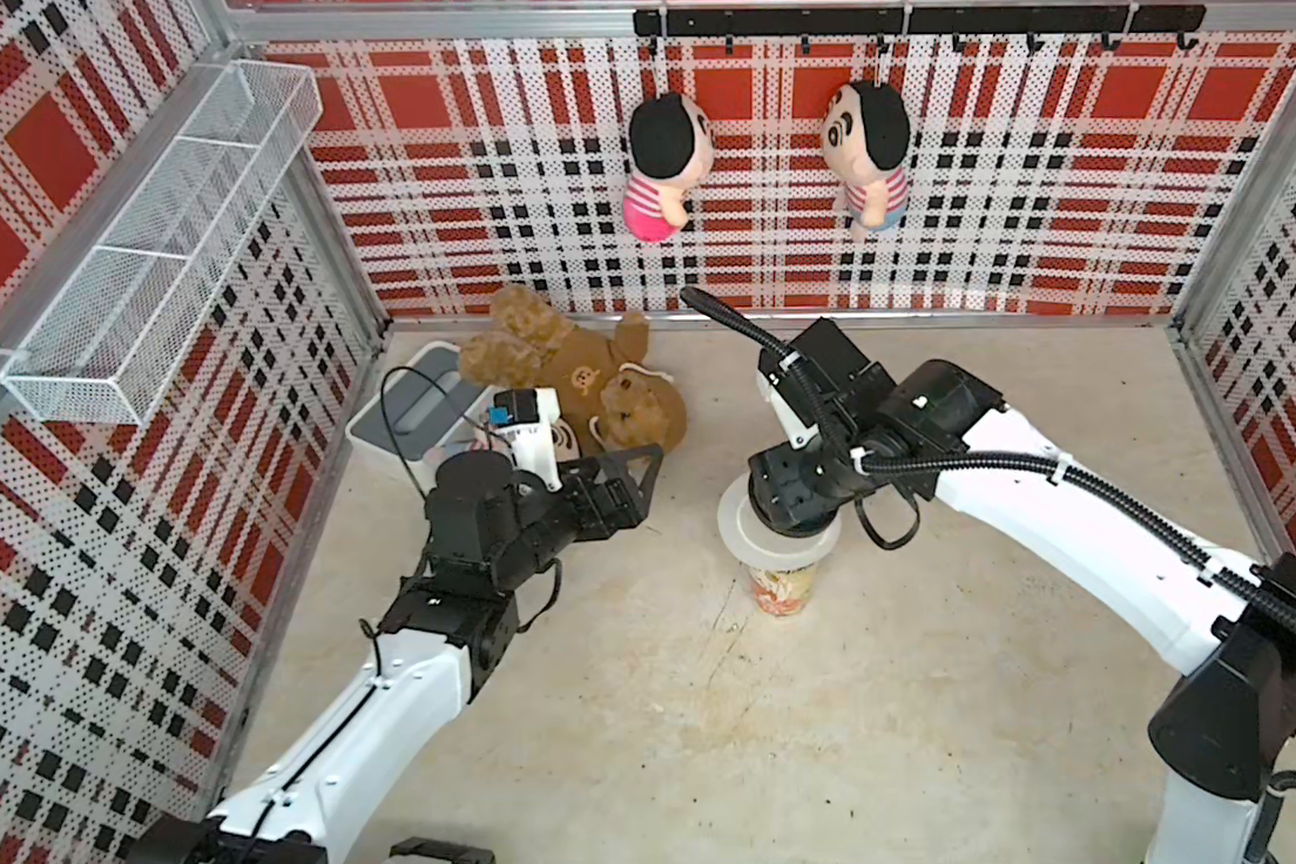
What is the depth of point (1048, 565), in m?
0.532
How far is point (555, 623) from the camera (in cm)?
94.6
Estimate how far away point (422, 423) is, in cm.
106.4
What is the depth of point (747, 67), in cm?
98.6
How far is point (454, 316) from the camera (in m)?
1.291
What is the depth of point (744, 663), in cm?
91.4
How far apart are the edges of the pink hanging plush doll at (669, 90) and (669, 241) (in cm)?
16.7
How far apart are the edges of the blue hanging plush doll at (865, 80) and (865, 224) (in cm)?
15.7
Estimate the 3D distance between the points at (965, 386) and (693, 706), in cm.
49.7
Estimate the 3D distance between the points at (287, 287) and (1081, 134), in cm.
100.4
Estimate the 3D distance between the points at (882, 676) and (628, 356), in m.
0.485
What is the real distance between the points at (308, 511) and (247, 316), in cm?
26.6
